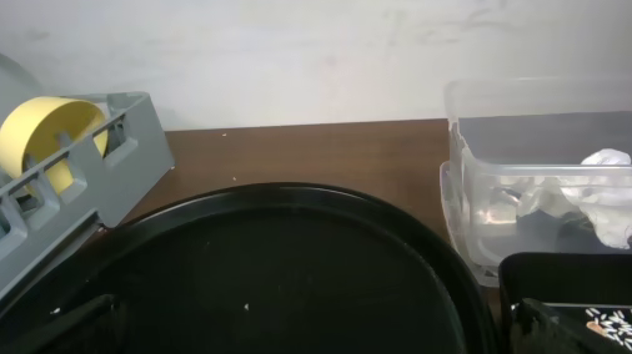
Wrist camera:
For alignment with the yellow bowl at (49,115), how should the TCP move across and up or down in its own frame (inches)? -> 10.7 inches to the left, 1.9 inches down
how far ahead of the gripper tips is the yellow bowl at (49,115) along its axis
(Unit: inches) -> 12.6 inches
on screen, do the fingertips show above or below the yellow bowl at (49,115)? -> below
